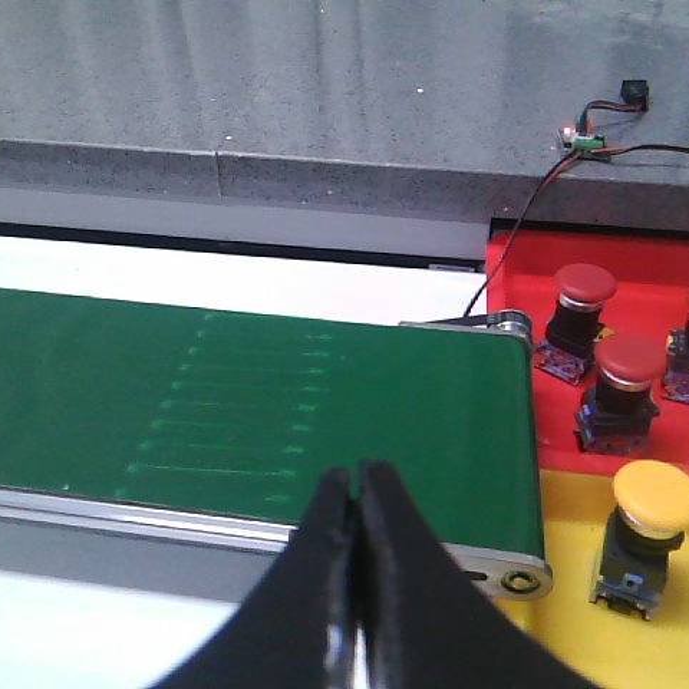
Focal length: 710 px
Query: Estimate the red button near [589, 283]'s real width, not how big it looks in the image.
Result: roughly 1.4 inches
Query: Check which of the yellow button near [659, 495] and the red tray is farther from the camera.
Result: Farther: the red tray
